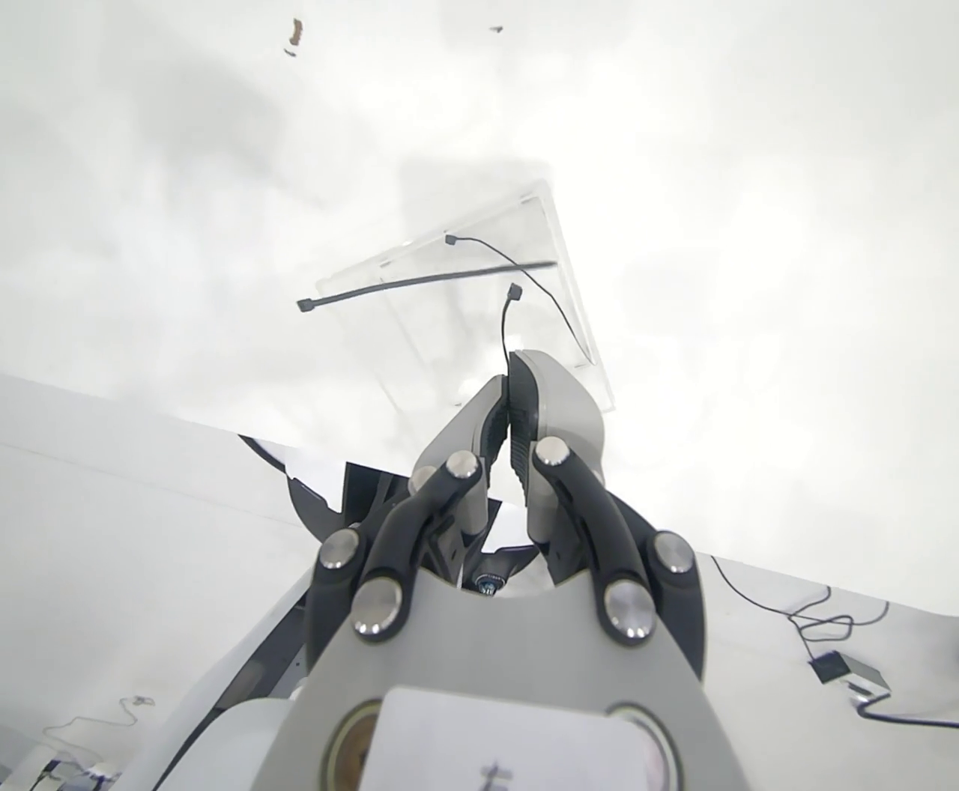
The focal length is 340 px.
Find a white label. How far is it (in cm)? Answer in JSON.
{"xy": [431, 740], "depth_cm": 4.6}
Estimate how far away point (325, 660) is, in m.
0.054
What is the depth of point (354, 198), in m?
0.152
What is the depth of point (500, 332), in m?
0.175
